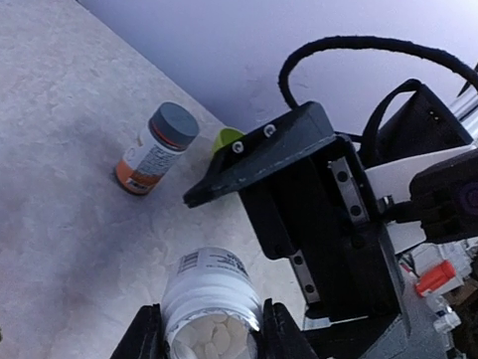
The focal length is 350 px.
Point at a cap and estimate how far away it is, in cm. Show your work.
Pixel: (173, 122)
Edges: (158, 108), (191, 141)
Apparent span = √((191 - 158)² + (141 - 108)²) = 47 px
Real span ≈ 4.9 cm
Distance = focal length × real span / apparent span = 350 × 4.9 / 47 = 36.5 cm
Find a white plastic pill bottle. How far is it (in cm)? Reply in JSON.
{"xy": [211, 306], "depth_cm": 8.0}
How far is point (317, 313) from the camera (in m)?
0.175
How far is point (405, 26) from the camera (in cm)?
60.2
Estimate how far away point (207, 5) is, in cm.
70.7
